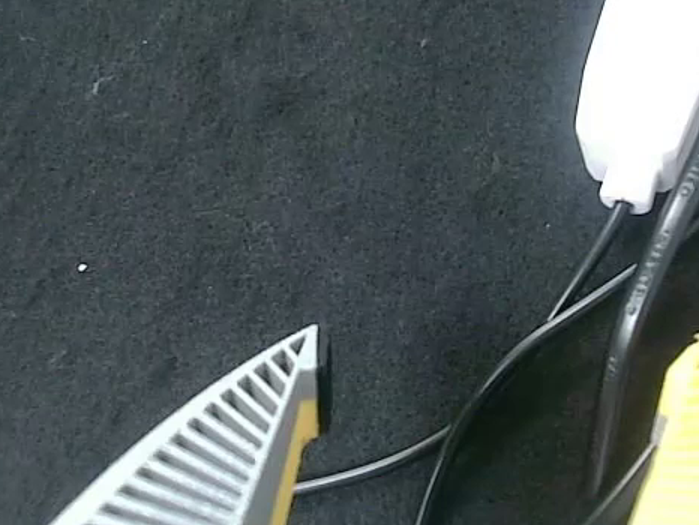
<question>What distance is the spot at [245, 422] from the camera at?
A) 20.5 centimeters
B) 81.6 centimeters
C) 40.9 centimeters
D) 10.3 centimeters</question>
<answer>D) 10.3 centimeters</answer>
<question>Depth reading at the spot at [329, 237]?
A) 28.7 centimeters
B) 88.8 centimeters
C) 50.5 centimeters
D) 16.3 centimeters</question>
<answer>D) 16.3 centimeters</answer>
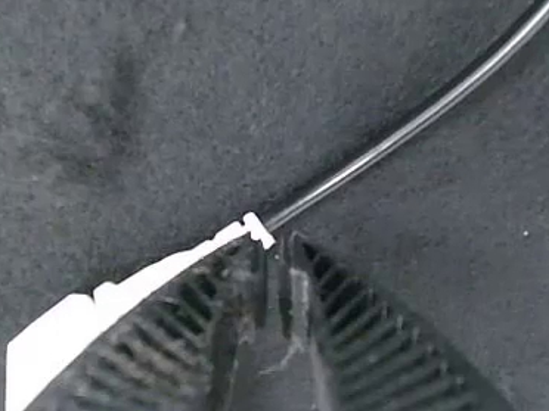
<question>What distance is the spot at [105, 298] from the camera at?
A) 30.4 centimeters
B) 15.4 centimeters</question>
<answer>B) 15.4 centimeters</answer>
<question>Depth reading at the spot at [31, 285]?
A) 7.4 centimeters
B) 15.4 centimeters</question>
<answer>B) 15.4 centimeters</answer>
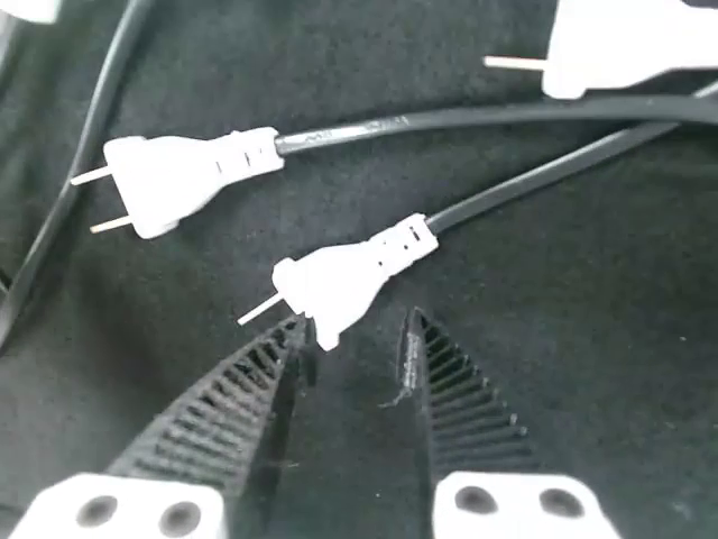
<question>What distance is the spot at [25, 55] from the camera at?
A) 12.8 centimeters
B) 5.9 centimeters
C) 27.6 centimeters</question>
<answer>A) 12.8 centimeters</answer>
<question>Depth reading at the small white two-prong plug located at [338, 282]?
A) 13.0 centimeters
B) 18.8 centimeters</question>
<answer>A) 13.0 centimeters</answer>
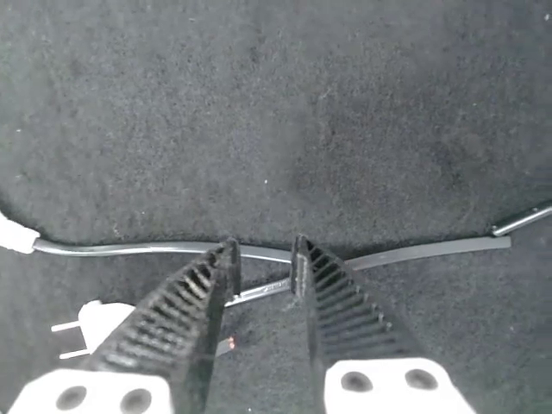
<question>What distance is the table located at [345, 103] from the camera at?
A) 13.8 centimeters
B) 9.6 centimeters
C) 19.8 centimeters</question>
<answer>A) 13.8 centimeters</answer>
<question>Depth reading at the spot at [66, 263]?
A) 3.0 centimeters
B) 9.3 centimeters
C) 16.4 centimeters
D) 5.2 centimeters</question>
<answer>C) 16.4 centimeters</answer>
